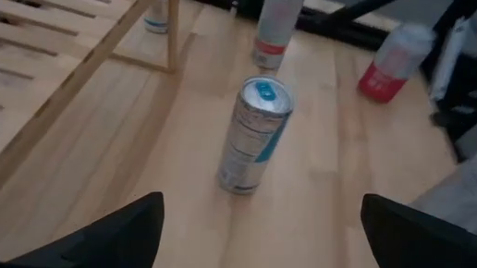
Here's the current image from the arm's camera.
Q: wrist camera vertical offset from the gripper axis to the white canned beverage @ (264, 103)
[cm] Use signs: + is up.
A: 1.2
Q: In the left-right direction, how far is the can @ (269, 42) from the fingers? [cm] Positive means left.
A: -3.3
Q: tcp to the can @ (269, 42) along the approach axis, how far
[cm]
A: 41.4
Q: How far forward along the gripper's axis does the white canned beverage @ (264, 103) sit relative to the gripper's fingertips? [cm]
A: 16.2
